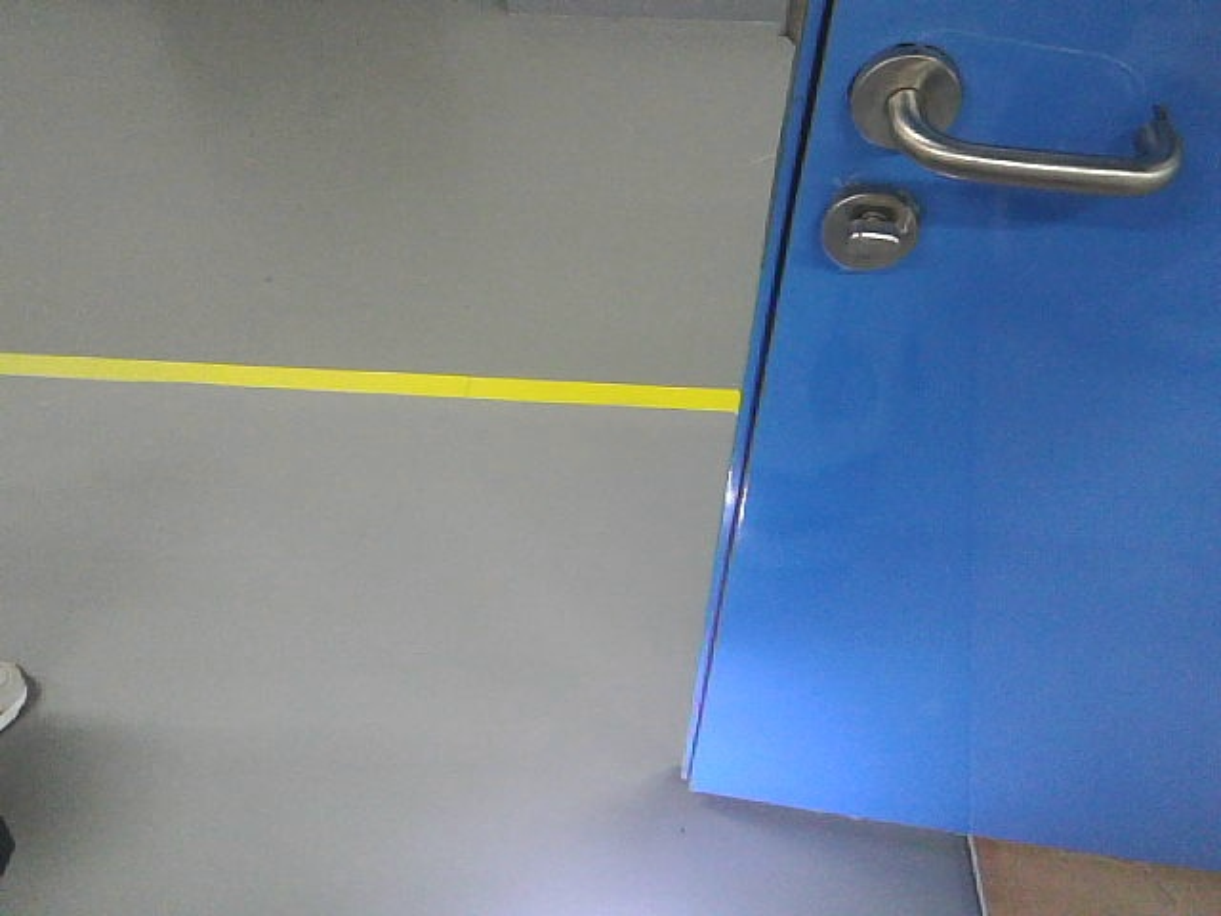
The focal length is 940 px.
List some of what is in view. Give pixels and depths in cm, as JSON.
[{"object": "white shoe", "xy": [14, 687], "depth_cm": 131.6}]
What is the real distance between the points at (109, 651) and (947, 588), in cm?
124.1
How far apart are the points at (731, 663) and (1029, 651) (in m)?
0.28
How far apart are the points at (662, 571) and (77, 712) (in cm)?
88.8
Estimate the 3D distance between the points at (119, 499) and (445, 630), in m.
0.65
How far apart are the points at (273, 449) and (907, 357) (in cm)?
133.6
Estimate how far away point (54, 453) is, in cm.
168.1
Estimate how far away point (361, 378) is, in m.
1.77
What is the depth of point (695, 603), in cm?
145.4
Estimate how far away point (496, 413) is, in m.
1.72
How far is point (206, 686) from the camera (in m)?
1.39
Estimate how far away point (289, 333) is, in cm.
187.8
